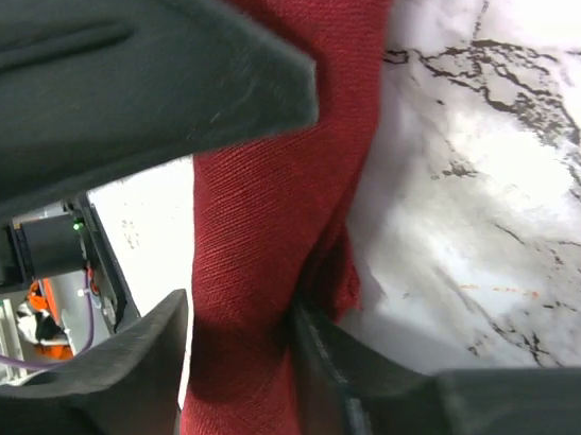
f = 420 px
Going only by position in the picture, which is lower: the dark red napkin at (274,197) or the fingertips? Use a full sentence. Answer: In the picture, the fingertips appear lower than the dark red napkin at (274,197).
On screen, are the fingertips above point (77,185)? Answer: No.
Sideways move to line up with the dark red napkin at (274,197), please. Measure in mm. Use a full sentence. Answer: For the fingers to line up with the dark red napkin at (274,197), the hand should shift 11 mm to the right.
